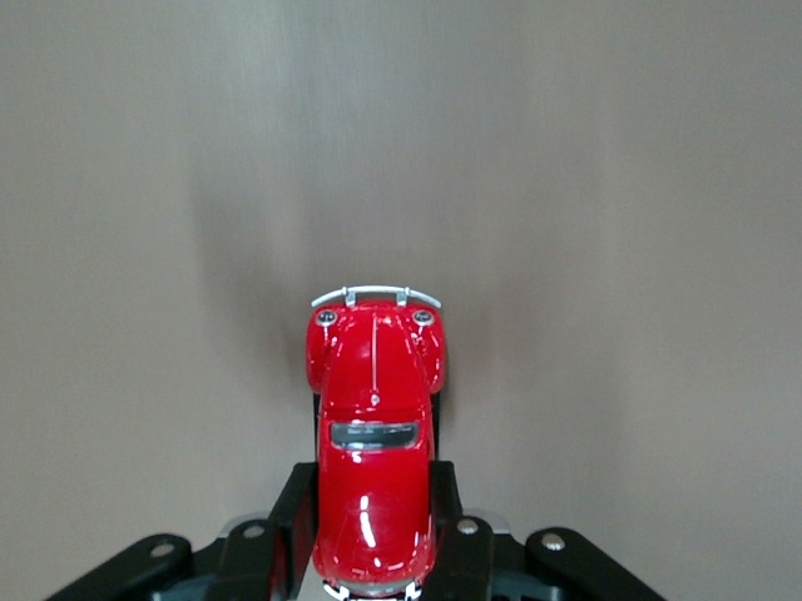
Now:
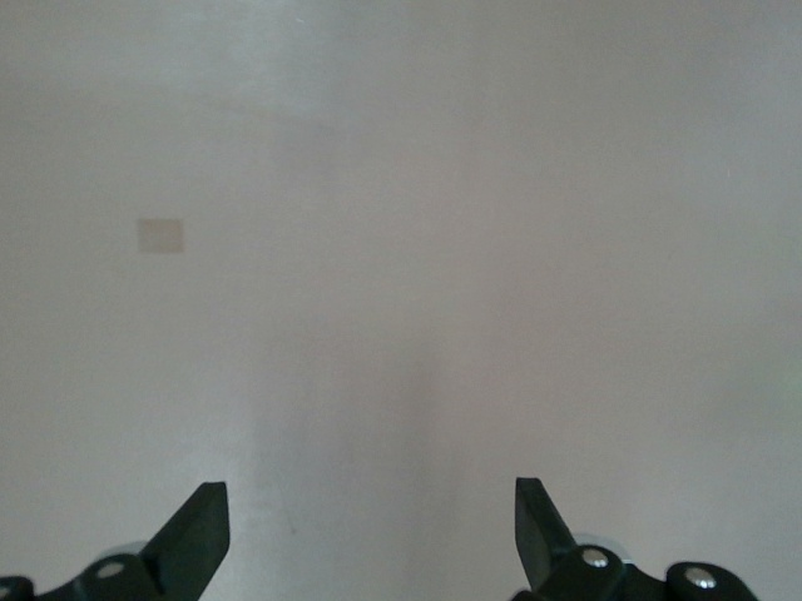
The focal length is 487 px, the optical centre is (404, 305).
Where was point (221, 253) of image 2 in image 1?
[53, 232]
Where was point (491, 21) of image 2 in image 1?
out of view
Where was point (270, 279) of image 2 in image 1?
[164, 270]
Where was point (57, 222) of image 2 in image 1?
out of view
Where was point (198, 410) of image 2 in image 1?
[83, 552]
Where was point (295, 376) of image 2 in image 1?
[258, 461]
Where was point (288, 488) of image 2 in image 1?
out of view
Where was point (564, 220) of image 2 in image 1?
out of view
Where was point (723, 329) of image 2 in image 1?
out of view
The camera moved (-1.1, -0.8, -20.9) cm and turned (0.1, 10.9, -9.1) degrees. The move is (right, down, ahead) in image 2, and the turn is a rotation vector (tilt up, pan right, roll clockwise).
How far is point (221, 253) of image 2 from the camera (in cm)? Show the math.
Same point in image 1: (53, 232)
Lens distortion: small
With the camera's turn undone = (53, 232) rotated by (-0.1, -10.9, 9.1) degrees = (-91, 147)
Parallax in x = -91 − 221 = -312 px
Pixels from centre = -91 − 404 = -495 px
Depth = (focal length × move right − pixels from centre × move ahead) / parallax = (487 × (-1.1) − (-495) × (-20.9)) / (-312) = (-535.7 − 10345.5) / (-312) = -10881.2 / (-312) = 34.9 cm
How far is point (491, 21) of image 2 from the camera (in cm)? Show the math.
Same point in image 1: out of view, so can't triangulate
Estimated depth ≈ 36.3 cm
